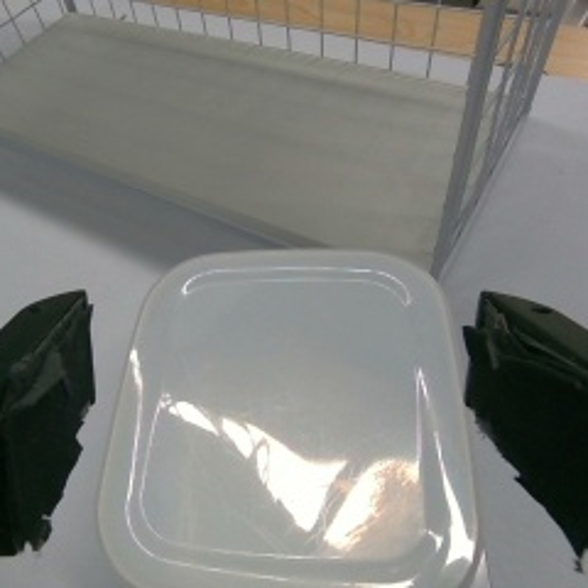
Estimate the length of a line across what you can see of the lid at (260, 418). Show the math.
Actual size: about 11.2 cm
Edge pixels: (115, 420), (463, 416)
Size in the image = sqrt((463 - 115)^2 + (420 - 416)^2) = 348 px
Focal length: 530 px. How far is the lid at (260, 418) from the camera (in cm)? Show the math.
Distance from the camera = focal length * actual size / size in the image = 530 * 11.2 / 348 = 17.1 cm
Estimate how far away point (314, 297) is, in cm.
19.7
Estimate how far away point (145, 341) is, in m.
0.20
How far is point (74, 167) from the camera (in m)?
0.37
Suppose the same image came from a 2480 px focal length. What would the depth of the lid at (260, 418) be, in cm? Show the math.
Distance from the camera = focal length * actual size / size in the image = 2480 * 11.2 / 348 = 79.8 cm
